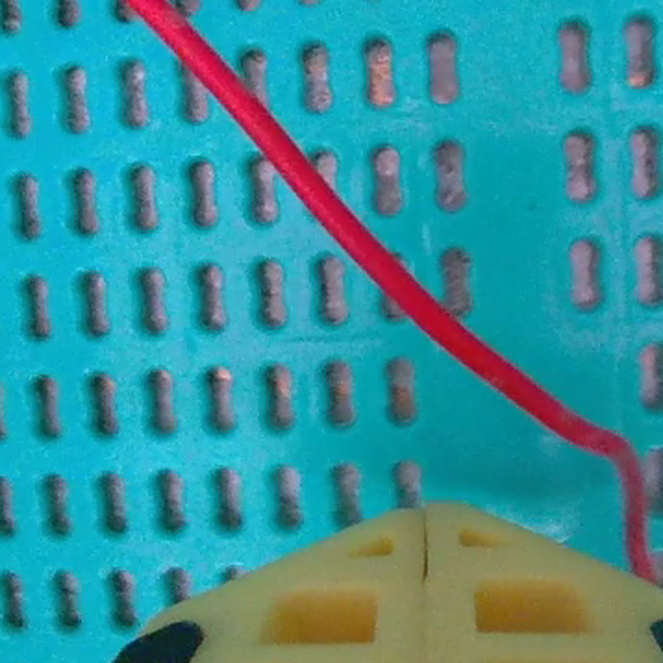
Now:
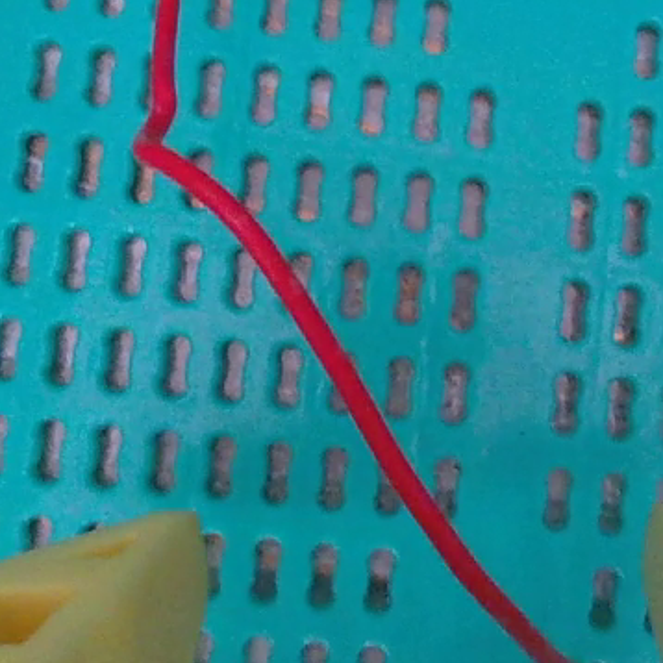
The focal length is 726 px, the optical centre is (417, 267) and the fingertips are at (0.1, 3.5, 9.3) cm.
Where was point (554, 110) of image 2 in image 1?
out of view
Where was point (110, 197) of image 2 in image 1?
[35, 27]
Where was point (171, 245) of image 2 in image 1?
[110, 67]
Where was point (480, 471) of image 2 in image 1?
[492, 259]
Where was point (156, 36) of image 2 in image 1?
out of view
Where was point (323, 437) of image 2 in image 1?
[310, 247]
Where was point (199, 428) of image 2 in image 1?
[181, 262]
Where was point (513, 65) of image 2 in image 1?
out of view
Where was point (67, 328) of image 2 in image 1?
[27, 177]
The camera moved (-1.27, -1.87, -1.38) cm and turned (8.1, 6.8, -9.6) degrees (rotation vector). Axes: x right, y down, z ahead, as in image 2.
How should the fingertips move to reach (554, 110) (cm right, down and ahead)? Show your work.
Same point in image 1: out of view, so can't triangulate
Depth ≈ 12.1 cm
Right of the camera = (x - centre x) × depth / focal length = (554 - 417) × 12.1 / 726 = 2.3 cm
Down from the camera = (y - centre y) × depth / focal length = (110 - 267) × 12.1 / 726 = -2.6 cm
Offset = (right, down, depth) - fingertips = (2.3, -2.6, 12.1) - (0.1, 3.5, 9.3) = (2.2, -6.1, 2.8) cm
Is that point where the fingertips would close? no
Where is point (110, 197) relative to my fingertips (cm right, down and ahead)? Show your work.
Same point in image 1: (35, 27)
Lens distortion: small
Corrected for the turn = (35, 27) rotated by (-8.1, -6.8, 9.6) degrees = (-23, 56)
Shift in y = 56 - 197 = -141 px
Pixels from centre = 56 - 267 = -211 px
Depth = (focal length × move down - pixels from centre × move ahead) / shift = (726 × (-1.87) - (-211) × (-1.38)) / (-141) = (-1357.62 - 291.18) / (-141) = -1648.8 / (-141) = 11.7 cm
Right of the camera = (x - centre x) × depth / focal length = (110 - 417) × 11.7 / 726 = -4.9 cm
Down from the camera = (y - centre y) × depth / focal length = (197 - 267) × 11.7 / 726 = -1.1 cm
Offset = (right, down, depth) - fingertips = (-4.9, -1.1, 11.7) - (0.1, 3.5, 9.3) = (-5.0, -4.6, 2.4) cm
Is that point where the fingertips would close? no
